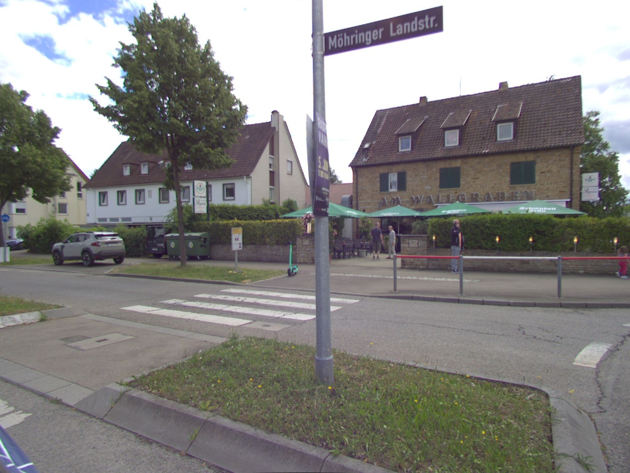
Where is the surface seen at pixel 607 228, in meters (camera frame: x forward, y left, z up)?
(12.57, -9.15, 0.25)

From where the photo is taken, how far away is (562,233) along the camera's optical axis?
43.6 feet

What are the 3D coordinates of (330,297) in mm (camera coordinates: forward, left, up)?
(9487, -378, -1428)

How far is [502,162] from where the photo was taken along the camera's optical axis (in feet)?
85.3

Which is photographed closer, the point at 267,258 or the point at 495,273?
the point at 495,273

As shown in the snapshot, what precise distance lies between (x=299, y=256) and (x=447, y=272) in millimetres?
6925

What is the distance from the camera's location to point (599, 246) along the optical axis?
12685 mm

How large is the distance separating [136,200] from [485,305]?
37.0 m

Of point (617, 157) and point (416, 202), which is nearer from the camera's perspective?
point (416, 202)

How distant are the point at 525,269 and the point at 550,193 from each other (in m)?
13.8

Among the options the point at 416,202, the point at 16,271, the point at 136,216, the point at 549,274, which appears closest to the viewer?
the point at 549,274

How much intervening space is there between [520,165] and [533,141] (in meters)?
1.62

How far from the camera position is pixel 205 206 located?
21.5 m

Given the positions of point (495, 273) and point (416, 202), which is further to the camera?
point (416, 202)

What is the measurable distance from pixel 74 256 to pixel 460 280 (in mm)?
17555

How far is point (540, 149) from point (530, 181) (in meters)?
1.98

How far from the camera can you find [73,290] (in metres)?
10.8

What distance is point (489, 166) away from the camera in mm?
26374

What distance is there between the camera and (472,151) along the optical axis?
26.7 metres

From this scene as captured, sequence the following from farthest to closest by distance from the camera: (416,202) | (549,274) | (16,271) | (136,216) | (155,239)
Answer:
(136,216)
(416,202)
(155,239)
(16,271)
(549,274)

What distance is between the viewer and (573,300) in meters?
8.49

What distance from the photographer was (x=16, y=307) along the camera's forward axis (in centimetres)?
701

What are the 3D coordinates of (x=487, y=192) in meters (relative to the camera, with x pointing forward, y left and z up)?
(26.44, -11.46, 2.84)
